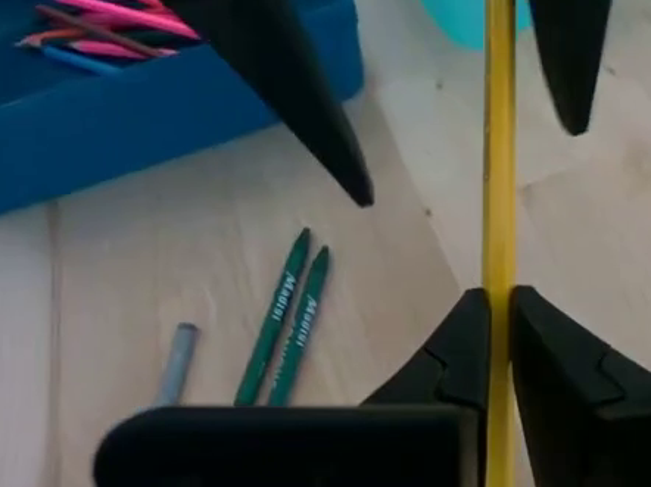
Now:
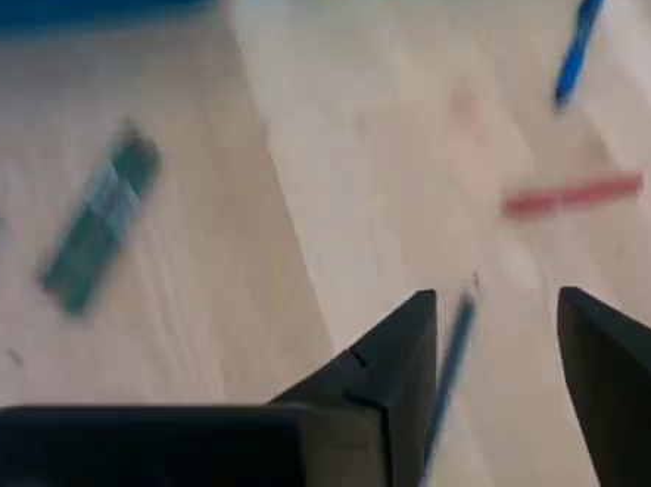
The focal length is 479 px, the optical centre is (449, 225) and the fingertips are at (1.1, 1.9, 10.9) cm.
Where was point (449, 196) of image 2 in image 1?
[643, 270]
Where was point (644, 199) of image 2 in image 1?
out of view
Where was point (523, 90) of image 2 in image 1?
out of view
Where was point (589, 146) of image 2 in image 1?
out of view
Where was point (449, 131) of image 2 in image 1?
[628, 195]
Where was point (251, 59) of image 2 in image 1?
[404, 141]
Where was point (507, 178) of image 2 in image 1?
out of view
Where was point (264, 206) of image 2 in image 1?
[439, 300]
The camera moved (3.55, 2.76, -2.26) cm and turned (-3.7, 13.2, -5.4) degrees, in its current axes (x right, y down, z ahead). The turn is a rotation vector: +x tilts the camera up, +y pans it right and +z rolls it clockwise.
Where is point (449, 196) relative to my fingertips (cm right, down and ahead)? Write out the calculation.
Match in image 1: (643, 270)
Lens distortion: small
Corrected for the turn = (643, 270) rotated by (3.7, -13.2, 5.4) degrees = (520, 249)
Disparity in x = 520 - 449 = 71 px
Pixels from centre = 520 - 449 = 71 px
Depth = (focal length × move right - pixels from centre × move ahead) / disparity = (479 × 3.55 - 71 × (-2.26)) / 71 = (1700.45 - (-160.46)) / 71 = 1860.91 / 71 = 26.2 cm
Right of the camera = (x - centre x) × depth / focal length = (449 - 449) × 26.2 / 479 = 0.0 cm
Down from the camera = (y - centre y) × depth / focal length = (196 - 225) × 26.2 / 479 = -1.6 cm
Offset = (right, down, depth) - fingertips = (0.0, -1.6, 26.2) - (1.1, 1.9, 10.9) = (-1.1, -3.5, 15.3) cm
If I closed now, would that point be between the fingertips? no
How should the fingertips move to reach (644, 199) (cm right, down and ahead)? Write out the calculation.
Match in image 1: out of view, so can't triangulate
Estimated depth ≈ 28.1 cm
Right of the camera = (x - centre x) × depth / focal length = (644 - 449) × 28.1 / 479 = 11.4 cm
Down from the camera = (y - centre y) × depth / focal length = (199 - 225) × 28.1 / 479 = -1.5 cm
Offset = (right, down, depth) - fingertips = (11.4, -1.5, 28.1) - (1.1, 1.9, 10.9) = (10.3, -3.4, 17.2) cm
If I closed now, would that point be between the fingertips? no
